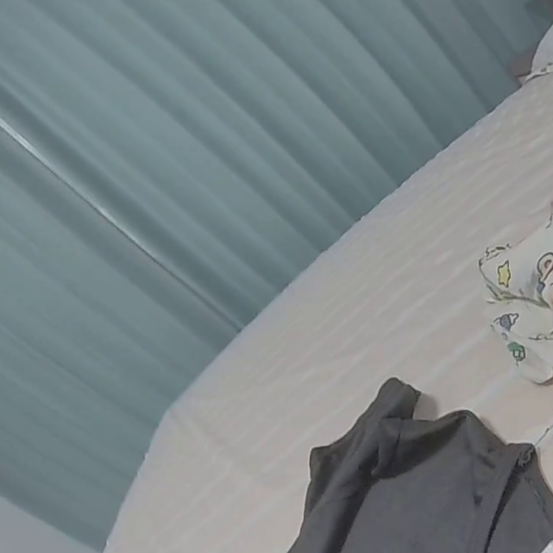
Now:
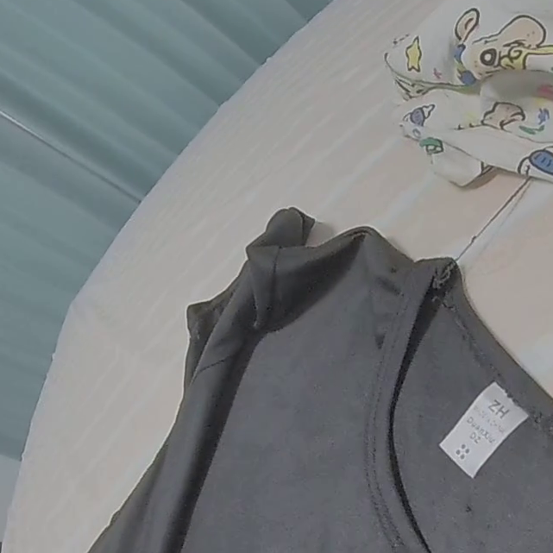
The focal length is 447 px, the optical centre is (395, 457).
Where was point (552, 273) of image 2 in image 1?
out of view
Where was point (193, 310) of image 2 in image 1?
[316, 451]
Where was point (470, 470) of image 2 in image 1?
out of view
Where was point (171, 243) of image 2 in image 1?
[280, 381]
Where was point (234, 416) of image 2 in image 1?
[353, 542]
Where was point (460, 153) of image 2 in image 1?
[537, 360]
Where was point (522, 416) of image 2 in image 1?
out of view
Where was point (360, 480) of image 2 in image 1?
out of view
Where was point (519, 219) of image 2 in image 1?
out of view
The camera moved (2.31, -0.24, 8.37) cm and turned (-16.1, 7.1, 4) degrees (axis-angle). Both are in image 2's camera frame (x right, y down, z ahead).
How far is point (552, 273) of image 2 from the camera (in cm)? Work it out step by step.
Same point in image 1: out of view, so can't triangulate
Depth by eye ~ 17.0 cm
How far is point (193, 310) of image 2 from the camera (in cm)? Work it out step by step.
Same point in image 1: (316, 451)
Lens distortion: too large to triangulate
Depth by eye ~ 32.5 cm
